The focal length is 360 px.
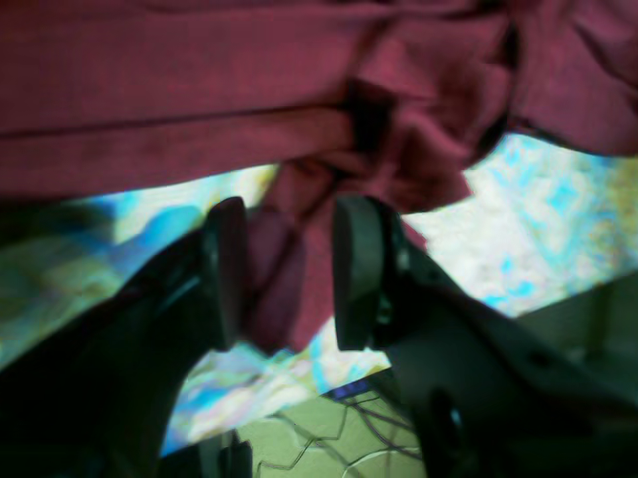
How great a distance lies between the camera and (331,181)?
0.564ft

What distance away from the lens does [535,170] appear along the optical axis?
260 mm

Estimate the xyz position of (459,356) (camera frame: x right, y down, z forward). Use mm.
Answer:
(26, 22, 69)

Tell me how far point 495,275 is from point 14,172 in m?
0.272

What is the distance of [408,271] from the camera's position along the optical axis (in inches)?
3.27

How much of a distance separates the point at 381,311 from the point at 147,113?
4.28 inches

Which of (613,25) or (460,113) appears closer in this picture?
(460,113)

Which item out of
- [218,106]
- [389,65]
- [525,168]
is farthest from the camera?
[525,168]

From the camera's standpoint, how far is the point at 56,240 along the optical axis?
12.6 cm

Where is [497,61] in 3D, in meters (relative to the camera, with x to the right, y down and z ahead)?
(0.099, -0.099, 0.206)

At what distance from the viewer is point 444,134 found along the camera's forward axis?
0.609 ft

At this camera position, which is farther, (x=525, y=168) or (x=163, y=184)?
(x=525, y=168)

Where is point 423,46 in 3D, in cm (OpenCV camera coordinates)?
(5.1, -9.5, 18.1)

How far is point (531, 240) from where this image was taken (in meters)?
0.273

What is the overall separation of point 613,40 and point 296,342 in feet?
1.049

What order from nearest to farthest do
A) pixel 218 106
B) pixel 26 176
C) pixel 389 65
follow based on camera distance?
pixel 26 176, pixel 218 106, pixel 389 65

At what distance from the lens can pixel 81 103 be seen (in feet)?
0.391

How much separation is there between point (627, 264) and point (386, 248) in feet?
1.315

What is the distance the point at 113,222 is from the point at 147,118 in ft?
0.136

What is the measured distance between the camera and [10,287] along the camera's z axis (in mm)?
122

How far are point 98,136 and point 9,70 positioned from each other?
0.099ft

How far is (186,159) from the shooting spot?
141 millimetres

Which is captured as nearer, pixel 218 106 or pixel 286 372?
pixel 218 106
